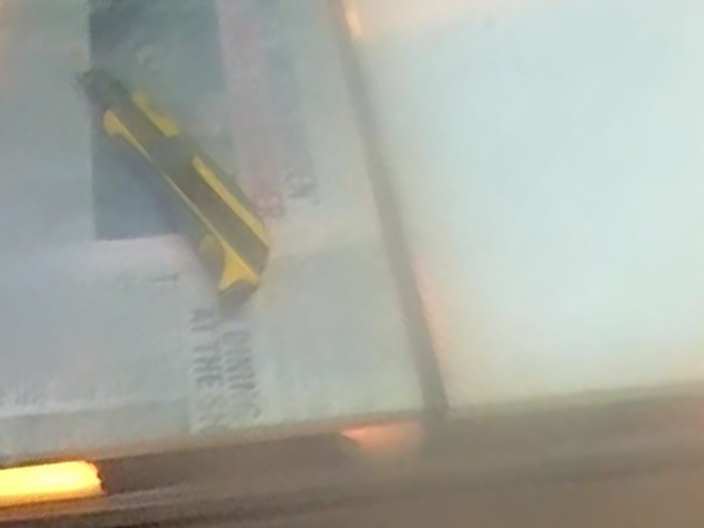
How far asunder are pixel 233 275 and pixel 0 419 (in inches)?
4.89

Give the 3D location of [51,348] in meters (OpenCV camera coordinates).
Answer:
(-0.140, 0.040, 0.447)

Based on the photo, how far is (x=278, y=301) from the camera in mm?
465

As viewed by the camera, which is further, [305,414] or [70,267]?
[70,267]

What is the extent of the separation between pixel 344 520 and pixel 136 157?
28.9 centimetres

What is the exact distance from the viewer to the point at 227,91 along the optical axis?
0.555 meters

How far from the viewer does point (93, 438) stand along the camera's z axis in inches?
16.43

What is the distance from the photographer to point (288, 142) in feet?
1.752

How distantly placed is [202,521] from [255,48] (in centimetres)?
27.1

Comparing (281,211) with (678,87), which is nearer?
(281,211)

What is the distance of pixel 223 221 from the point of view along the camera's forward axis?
1.551 ft

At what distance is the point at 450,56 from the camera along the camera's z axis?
1.901ft

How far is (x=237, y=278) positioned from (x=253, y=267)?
0.011m

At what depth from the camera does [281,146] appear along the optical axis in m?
0.532

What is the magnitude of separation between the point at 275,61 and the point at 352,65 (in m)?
0.045

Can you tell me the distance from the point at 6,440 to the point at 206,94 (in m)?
0.229

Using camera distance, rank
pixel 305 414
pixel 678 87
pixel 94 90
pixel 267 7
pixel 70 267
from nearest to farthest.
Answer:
pixel 305 414 < pixel 70 267 < pixel 94 90 < pixel 267 7 < pixel 678 87

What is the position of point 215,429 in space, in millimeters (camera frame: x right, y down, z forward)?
(-60, 73, 427)

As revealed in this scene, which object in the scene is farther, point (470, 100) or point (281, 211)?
point (470, 100)

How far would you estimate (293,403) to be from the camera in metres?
0.435

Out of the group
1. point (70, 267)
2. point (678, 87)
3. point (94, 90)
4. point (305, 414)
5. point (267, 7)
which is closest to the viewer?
point (305, 414)

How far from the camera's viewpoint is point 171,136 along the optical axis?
1.687 feet

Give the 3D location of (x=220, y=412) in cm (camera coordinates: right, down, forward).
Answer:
(-5.8, 6.5, 42.8)
